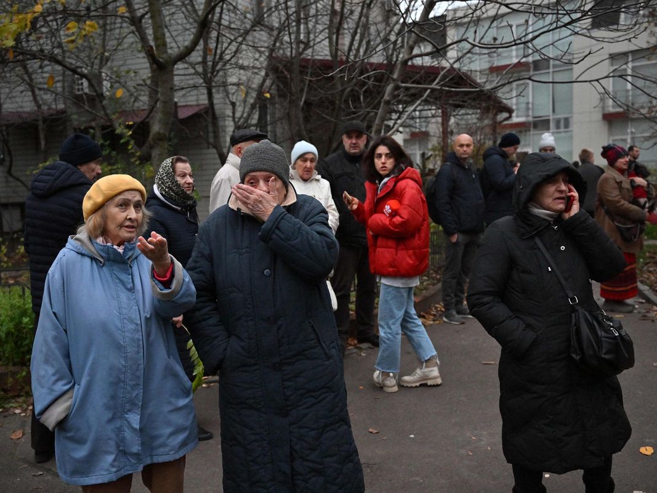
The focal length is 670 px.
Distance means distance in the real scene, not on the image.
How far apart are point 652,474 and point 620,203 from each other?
4867 mm

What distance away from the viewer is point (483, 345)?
24.3 feet

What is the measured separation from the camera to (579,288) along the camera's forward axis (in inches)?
131

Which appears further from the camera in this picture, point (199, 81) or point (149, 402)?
point (199, 81)

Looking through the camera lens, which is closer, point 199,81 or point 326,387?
point 326,387

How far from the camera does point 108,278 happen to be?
303 cm

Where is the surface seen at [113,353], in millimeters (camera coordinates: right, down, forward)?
(-954, 474, 2960)

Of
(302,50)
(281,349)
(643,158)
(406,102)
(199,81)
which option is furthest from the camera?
(643,158)

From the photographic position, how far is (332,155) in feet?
22.5

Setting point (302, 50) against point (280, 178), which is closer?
point (280, 178)

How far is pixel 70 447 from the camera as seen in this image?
9.56ft

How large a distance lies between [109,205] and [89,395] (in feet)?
2.83

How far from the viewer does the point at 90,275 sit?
9.83ft

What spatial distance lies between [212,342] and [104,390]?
50 centimetres

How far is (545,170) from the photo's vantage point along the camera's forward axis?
10.9ft

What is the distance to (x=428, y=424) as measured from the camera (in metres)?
5.22

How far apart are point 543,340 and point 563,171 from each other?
0.85 meters

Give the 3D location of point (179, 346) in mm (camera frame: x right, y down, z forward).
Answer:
(-1039, 694, 4650)

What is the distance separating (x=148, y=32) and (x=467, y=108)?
806 cm

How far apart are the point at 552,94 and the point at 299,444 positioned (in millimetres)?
39681

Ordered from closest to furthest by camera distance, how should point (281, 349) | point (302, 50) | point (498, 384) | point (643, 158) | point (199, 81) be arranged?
1. point (281, 349)
2. point (498, 384)
3. point (302, 50)
4. point (199, 81)
5. point (643, 158)

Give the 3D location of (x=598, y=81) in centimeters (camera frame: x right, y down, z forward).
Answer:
(256, -157, 631)

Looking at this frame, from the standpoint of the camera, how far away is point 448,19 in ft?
24.4
